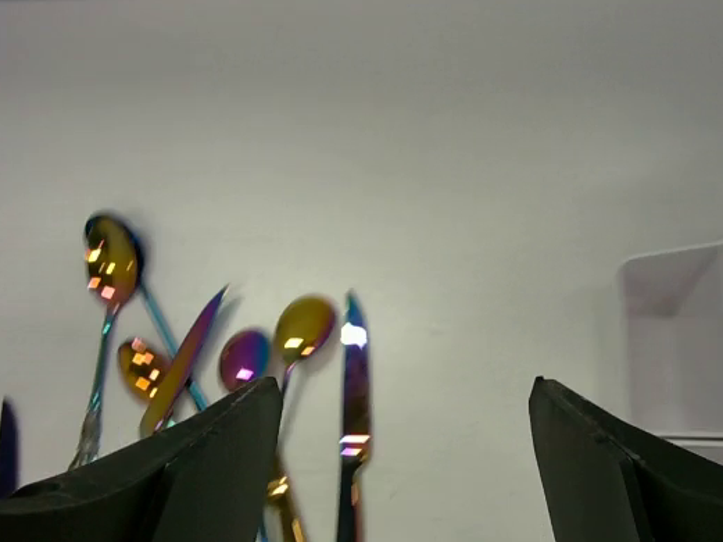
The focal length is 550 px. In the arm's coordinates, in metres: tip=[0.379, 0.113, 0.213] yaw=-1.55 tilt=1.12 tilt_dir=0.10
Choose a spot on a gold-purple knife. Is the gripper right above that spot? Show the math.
Gold-purple knife: at (355, 339)
Going straight down, the gripper lands at: (459, 430)
Error right in the picture ≈ -0.070 m
Error up in the picture ≈ 0.061 m
Picture right, in the arm's axes = (cos(yaw), sin(yaw)) = (cos(-1.55), sin(-1.55)) = (0.021, -1.000)
Picture up, in the arm's axes = (-sin(yaw), cos(yaw)) = (1.000, 0.021)
Move = error right * picture right + error up * picture up = -0.070 * (0.021, -1.000) + 0.061 * (1.000, 0.021) = (0.060, 0.071) m
New position = tip + move = (0.379, 0.113) + (0.060, 0.071) = (0.439, 0.184) m
Distance to move = sqrt(0.060^2 + 0.071^2) = 0.093 m
Lined up (within 0.02 m)? 0.093 >= 0.02, so no
